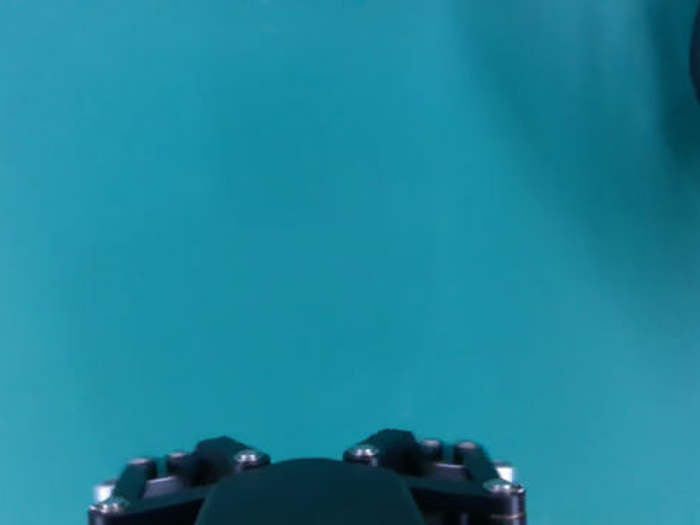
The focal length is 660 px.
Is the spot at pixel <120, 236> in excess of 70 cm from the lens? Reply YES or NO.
NO
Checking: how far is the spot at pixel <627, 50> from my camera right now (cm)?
45.2 cm
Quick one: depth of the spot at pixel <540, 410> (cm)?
44.7 cm
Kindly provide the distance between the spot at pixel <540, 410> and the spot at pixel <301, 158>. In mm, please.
232 mm
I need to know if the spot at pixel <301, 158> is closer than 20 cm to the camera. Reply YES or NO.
NO
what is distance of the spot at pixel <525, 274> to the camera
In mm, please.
447 mm
